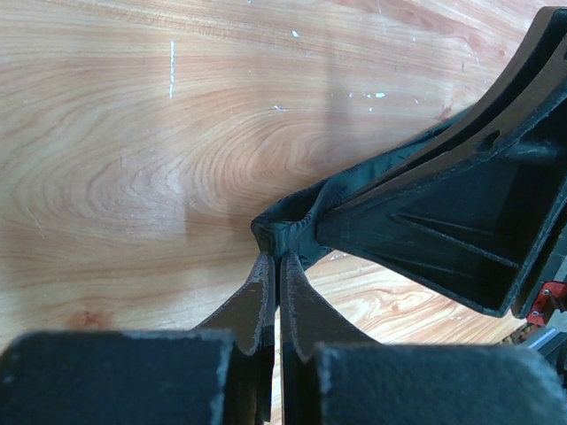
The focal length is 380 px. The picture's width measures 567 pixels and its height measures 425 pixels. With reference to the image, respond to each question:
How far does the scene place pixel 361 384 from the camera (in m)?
0.03

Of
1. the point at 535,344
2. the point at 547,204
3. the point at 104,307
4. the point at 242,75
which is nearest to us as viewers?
the point at 547,204

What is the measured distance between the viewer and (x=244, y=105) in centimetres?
17.7

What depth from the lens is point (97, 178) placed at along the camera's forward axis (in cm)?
14.0

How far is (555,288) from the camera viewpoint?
12.7 cm

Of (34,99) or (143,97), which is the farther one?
(143,97)

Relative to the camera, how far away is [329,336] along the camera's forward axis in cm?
7.4

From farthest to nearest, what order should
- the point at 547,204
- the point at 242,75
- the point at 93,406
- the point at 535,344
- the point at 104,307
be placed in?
the point at 535,344 > the point at 242,75 > the point at 104,307 > the point at 547,204 > the point at 93,406

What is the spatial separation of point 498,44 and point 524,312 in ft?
0.92

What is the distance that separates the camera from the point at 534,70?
5.12 inches

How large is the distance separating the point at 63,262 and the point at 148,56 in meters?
0.08

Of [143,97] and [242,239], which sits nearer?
[143,97]

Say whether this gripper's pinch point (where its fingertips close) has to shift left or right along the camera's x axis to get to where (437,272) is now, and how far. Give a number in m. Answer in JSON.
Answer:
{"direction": "right", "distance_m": 0.065}

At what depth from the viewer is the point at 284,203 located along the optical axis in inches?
7.22

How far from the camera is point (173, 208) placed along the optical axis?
158 mm

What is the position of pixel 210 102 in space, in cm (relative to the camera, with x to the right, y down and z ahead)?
(-3.2, -4.8, 16.6)

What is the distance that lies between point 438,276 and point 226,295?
0.303 feet

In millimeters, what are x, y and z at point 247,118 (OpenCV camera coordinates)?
(-17, -44, 178)

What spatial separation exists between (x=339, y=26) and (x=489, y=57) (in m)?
0.18

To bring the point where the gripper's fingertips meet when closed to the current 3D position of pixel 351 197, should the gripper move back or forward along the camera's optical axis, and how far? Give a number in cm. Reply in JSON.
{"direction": "forward", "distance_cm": 2.3}

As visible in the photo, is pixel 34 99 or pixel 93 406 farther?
pixel 34 99

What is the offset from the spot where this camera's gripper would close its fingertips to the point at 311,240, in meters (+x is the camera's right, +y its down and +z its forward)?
(0.014, -0.006, 0.025)

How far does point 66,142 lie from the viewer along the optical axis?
133 mm

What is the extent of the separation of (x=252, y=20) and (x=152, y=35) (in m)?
0.05

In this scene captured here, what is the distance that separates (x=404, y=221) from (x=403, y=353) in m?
0.12

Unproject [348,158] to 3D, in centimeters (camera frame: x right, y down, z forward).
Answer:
(3.7, -3.1, 22.0)

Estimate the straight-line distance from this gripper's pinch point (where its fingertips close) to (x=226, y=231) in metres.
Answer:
0.04
